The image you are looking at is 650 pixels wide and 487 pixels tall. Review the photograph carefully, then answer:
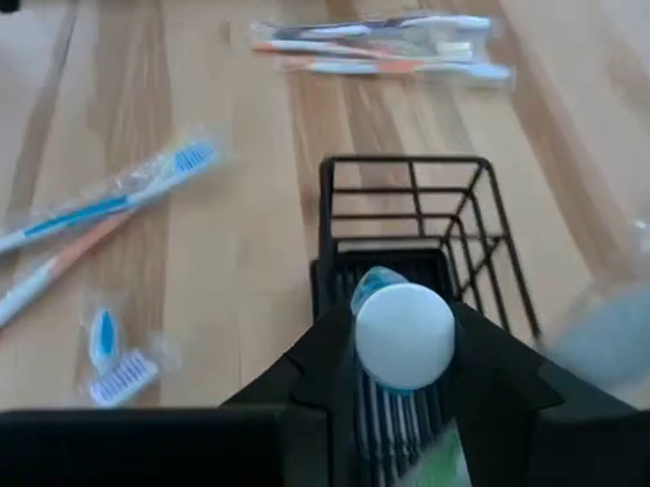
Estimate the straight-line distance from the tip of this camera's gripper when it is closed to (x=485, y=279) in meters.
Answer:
0.180

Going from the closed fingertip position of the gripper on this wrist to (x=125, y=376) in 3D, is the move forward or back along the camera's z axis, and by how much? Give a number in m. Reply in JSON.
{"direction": "forward", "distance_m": 0.121}

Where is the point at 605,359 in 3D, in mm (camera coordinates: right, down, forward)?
(165, 68, 244)

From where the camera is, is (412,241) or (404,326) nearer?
(404,326)

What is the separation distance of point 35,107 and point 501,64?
377 mm

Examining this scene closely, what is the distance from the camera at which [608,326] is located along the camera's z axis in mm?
253

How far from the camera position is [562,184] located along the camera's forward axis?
303 millimetres

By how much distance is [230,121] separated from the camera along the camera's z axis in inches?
13.43

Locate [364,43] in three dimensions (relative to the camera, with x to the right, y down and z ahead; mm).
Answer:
(35, -174, 382)

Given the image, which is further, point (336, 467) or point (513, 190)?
point (513, 190)

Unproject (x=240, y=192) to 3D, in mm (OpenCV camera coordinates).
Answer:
(-57, -35, 307)

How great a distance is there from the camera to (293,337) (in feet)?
0.837

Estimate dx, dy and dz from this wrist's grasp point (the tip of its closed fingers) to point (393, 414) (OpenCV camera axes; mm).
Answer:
(16, 68, 113)

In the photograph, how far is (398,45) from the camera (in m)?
0.380

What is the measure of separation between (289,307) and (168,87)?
21.6 centimetres

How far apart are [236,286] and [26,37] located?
1.024 ft

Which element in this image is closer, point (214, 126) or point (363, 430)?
point (363, 430)

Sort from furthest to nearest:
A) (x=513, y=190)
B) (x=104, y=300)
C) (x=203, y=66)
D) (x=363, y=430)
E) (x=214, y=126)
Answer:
(x=203, y=66) > (x=214, y=126) > (x=513, y=190) > (x=104, y=300) > (x=363, y=430)

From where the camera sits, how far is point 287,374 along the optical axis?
0.231 feet

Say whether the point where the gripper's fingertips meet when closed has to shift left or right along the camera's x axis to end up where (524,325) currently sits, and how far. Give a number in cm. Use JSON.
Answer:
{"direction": "right", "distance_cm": 10.0}

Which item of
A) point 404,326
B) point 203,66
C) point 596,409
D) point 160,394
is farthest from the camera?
point 203,66

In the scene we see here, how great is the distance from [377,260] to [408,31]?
0.229 m

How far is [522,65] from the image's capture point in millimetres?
366

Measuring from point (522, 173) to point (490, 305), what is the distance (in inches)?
4.28

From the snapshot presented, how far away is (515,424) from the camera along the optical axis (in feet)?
0.205

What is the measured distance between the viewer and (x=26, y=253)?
0.288 metres

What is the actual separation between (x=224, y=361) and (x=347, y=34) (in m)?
0.294
